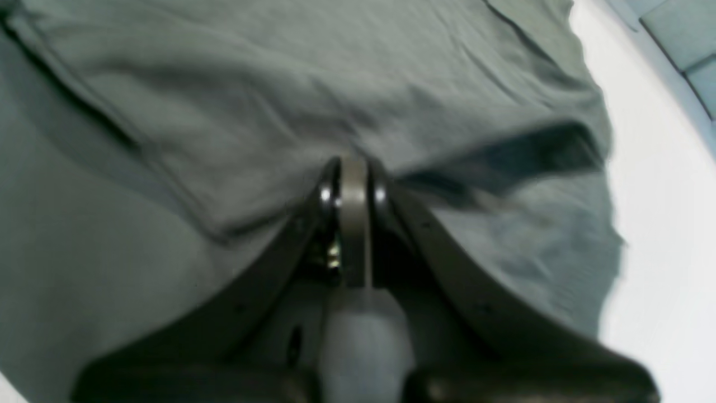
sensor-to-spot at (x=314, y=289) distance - 8.4 cm
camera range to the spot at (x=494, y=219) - 16.5 cm
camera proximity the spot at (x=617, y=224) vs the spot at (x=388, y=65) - the spot at (x=388, y=65)
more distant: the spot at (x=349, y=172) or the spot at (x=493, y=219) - the spot at (x=493, y=219)
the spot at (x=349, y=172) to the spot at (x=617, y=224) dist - 22.5 cm
